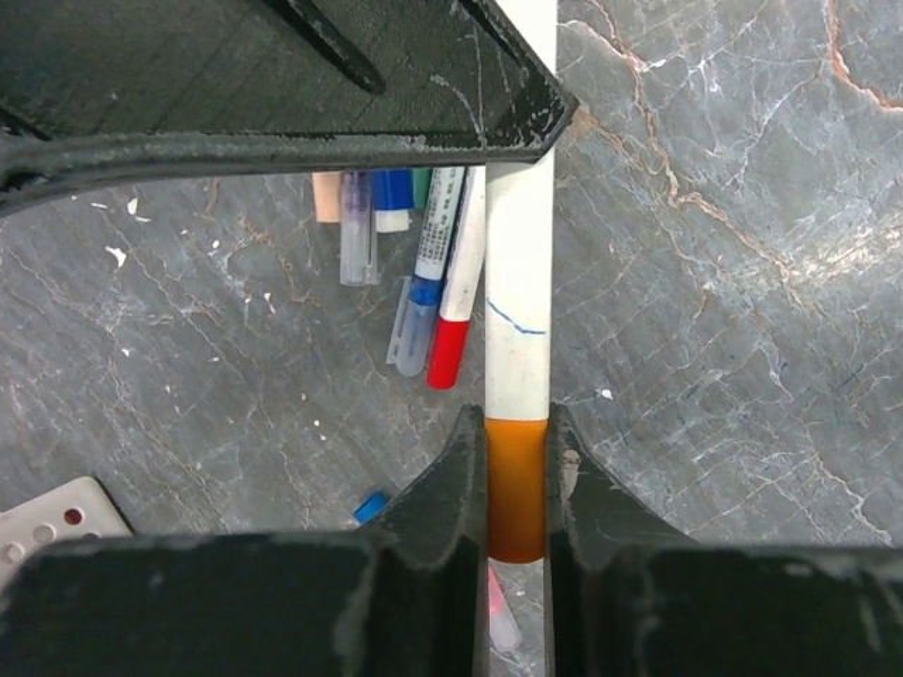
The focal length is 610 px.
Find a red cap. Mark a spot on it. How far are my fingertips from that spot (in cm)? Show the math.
Where the fingertips would meet: pixel (520, 416), depth ≈ 14.9 cm
Red cap: pixel (450, 330), depth ≈ 24.2 cm
Ahead = object depth − fingertip depth = 24.2 − 14.9 = 9.3 cm
Right of the fingertips ≈ -2.9 cm
Down from the fingertips ≈ -2.2 cm
Total distance = √(ahead² + right² + down²) = √(9.3² + (-2.9)² + (-2.2)²) = 10.0 cm
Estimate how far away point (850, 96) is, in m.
0.20
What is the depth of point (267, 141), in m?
0.08
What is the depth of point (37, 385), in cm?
30.3
